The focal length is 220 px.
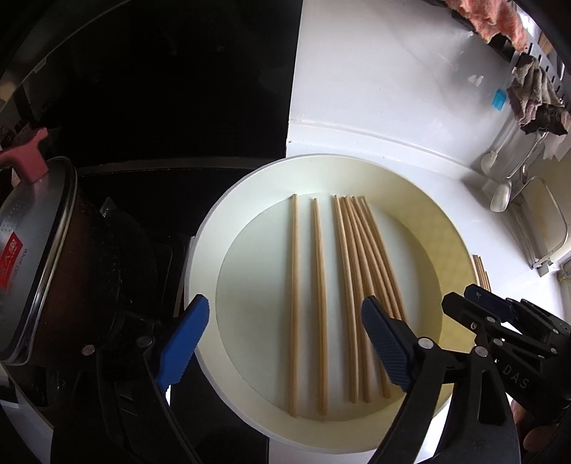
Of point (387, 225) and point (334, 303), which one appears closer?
point (334, 303)

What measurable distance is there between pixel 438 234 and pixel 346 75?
27.1 centimetres

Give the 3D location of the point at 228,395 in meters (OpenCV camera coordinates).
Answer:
(-0.037, 0.103, 0.114)

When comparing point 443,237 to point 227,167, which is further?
point 227,167

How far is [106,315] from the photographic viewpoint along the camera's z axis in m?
0.132

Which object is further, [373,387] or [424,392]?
[373,387]

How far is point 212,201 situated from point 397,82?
35.2 centimetres

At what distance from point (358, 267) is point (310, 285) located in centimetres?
5.7

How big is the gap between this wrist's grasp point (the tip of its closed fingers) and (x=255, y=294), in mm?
82

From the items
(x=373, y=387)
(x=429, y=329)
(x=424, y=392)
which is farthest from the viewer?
(x=429, y=329)

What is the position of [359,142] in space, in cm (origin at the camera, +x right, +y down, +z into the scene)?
(13.7, -18.0, 36.4)

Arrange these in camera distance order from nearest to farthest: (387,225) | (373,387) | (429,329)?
1. (373,387)
2. (429,329)
3. (387,225)

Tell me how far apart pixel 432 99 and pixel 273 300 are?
417 millimetres

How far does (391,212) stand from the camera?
0.884ft

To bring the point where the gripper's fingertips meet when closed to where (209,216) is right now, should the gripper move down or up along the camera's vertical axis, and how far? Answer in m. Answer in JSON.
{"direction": "up", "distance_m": 0.054}

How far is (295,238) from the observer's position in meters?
0.234

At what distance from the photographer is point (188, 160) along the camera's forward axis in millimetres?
315

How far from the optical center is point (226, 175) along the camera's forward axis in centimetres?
31.2

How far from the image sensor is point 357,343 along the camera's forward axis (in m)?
0.183

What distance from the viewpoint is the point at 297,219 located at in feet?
0.809

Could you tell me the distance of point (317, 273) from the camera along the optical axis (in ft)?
0.715

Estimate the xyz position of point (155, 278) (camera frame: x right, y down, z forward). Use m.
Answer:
(-0.125, 0.038, 0.184)

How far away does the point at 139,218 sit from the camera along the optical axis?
0.851ft

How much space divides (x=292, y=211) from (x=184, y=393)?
0.237m

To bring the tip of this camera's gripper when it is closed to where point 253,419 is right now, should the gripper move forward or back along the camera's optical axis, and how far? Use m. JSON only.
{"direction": "back", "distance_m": 0.025}

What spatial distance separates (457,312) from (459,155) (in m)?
0.430

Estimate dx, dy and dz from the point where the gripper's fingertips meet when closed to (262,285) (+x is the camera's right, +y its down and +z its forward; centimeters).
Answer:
(-2.2, 1.0, 8.0)
